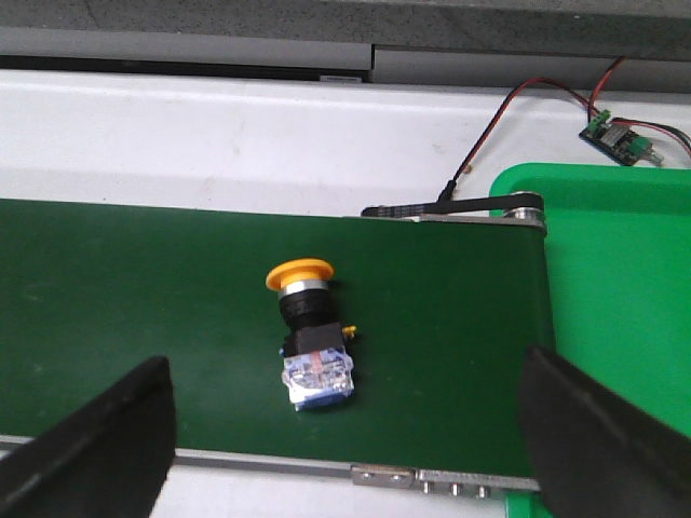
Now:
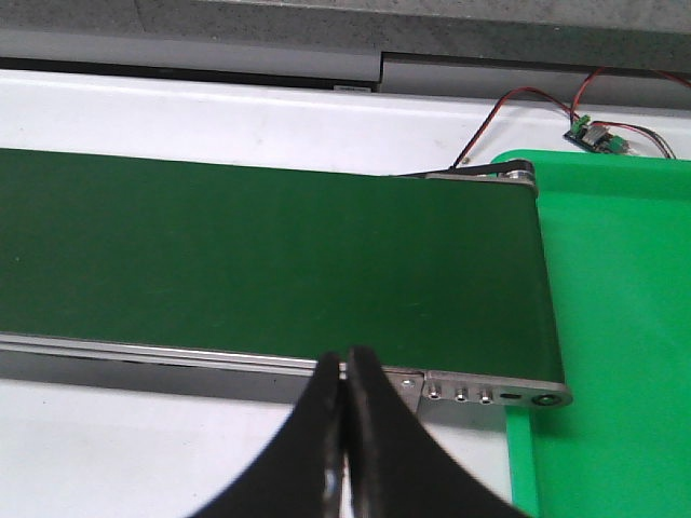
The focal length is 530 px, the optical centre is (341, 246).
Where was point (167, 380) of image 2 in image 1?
hidden
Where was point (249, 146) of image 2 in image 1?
[226, 158]
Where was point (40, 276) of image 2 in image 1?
out of view
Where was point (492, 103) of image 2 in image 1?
[500, 94]
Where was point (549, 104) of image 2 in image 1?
[564, 93]
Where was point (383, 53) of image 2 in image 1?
[374, 45]
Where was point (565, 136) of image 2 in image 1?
[581, 135]
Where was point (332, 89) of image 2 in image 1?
[318, 80]
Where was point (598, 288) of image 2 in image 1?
[612, 330]
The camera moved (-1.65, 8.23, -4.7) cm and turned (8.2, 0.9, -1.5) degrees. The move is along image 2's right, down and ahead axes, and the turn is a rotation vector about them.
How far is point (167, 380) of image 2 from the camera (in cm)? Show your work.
Match in image 1: hidden, so can't triangulate
Depth by eye ~ 33.9 cm
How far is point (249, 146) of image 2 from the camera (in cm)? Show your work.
Match in image 1: (226, 158)
Lens distortion: small
With the camera's turn undone = (226, 158) rotated by (-8.2, -0.9, 1.5) degrees = (220, 231)
Disparity in y = 231 - 146 = 85 px
Pixels from centre = 231 - 246 = -15 px
Depth = (focal length * move down - pixels from centre * move ahead) / disparity = (530 * 8.23 - (-15) * (-4.7)) / 85 = (4361.9 - 70.5) / 85 = 4291.4 / 85 = 50.5 cm
